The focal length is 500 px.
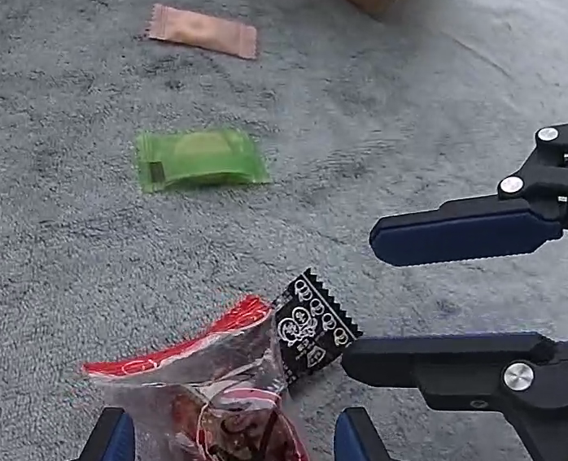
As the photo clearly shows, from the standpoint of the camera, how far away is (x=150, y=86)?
0.188 meters

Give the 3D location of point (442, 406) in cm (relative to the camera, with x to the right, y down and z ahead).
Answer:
(4.0, 4.3, 11.5)

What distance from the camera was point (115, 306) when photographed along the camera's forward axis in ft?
0.466

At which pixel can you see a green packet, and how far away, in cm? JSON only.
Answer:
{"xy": [199, 158], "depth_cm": 17.4}

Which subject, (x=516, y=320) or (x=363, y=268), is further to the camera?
(x=516, y=320)

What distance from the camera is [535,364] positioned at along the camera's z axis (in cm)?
10.1

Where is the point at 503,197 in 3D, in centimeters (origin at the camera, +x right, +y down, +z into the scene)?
(6.5, -1.1, 13.9)

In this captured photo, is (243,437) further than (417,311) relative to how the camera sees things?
No

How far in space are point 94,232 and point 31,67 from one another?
79mm

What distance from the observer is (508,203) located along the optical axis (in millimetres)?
137

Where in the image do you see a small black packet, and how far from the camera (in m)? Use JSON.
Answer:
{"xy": [314, 332], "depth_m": 0.154}

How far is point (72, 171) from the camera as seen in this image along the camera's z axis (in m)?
0.158

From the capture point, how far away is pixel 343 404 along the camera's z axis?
0.155 meters

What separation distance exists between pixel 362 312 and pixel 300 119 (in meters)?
0.086

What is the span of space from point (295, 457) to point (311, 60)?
0.601 ft

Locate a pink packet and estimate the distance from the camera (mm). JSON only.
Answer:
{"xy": [204, 31], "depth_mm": 212}

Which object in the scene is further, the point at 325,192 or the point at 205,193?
the point at 325,192

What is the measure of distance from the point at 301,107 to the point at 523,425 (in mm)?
159

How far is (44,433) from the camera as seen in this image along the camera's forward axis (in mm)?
117

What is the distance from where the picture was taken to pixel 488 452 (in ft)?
0.556

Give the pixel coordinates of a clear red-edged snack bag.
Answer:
[235, 442]
